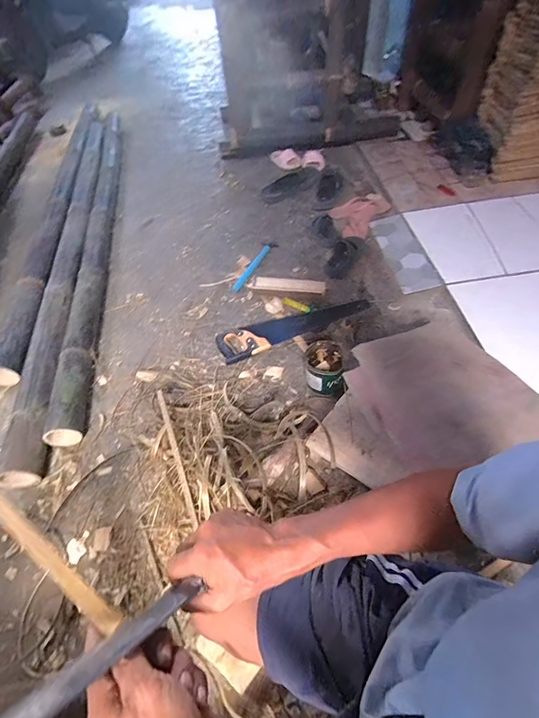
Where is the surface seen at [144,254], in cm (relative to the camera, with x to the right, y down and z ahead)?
(-47.8, -39.9, 138.3)

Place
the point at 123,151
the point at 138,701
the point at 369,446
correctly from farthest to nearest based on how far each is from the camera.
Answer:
the point at 123,151
the point at 369,446
the point at 138,701

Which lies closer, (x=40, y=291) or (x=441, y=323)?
(x=441, y=323)

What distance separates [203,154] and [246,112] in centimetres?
27.6

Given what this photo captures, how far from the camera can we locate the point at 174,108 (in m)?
2.019

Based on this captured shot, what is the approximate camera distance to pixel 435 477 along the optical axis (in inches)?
16.04

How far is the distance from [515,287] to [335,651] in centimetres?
101.2

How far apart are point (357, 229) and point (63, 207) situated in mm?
1163

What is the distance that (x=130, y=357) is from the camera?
1097 mm

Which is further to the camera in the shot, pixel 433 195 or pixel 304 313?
pixel 433 195

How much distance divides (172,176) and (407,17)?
3.414 ft

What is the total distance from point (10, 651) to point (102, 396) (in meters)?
0.558

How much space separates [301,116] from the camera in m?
1.519

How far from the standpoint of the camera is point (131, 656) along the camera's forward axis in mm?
293

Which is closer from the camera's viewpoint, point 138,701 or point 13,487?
point 138,701

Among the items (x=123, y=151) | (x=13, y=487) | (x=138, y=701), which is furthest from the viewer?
(x=123, y=151)

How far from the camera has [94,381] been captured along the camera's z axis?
105.3 centimetres

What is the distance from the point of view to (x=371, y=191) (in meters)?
1.384

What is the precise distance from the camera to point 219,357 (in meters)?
1.063

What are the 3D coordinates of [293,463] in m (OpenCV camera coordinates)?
(0.056, 0.243, 0.841)

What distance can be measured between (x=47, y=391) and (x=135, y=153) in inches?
51.64

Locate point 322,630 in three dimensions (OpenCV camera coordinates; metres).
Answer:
(0.067, 0.347, 0.463)

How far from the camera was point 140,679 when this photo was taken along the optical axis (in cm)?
27.6
